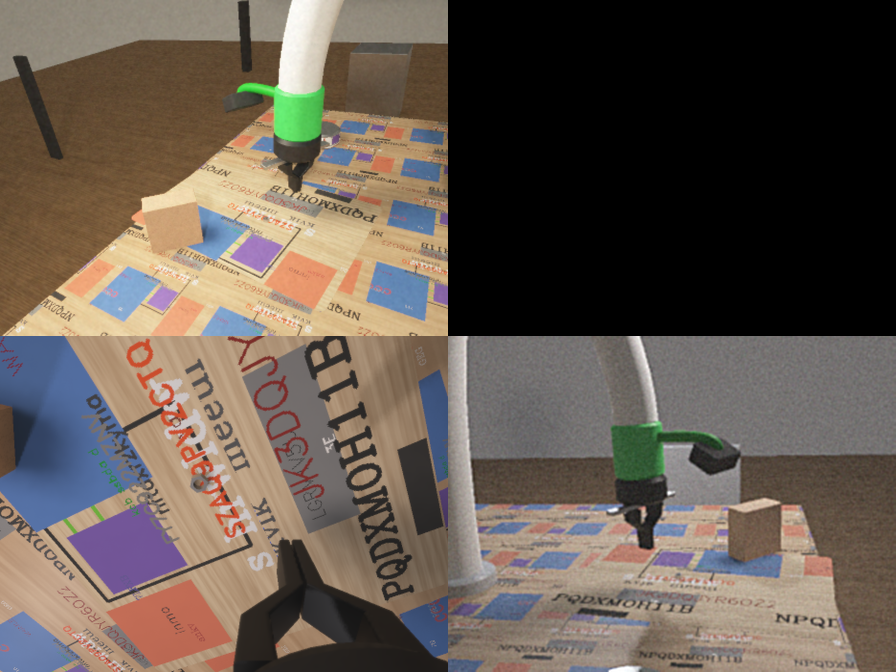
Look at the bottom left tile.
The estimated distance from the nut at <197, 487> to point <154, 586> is 86 mm.
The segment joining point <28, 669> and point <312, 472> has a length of 284 mm.
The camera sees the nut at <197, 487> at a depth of 178 mm.
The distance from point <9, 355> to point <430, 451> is 230 mm.
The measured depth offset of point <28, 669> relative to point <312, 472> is 78 mm.
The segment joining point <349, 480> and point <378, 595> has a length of 96 mm.
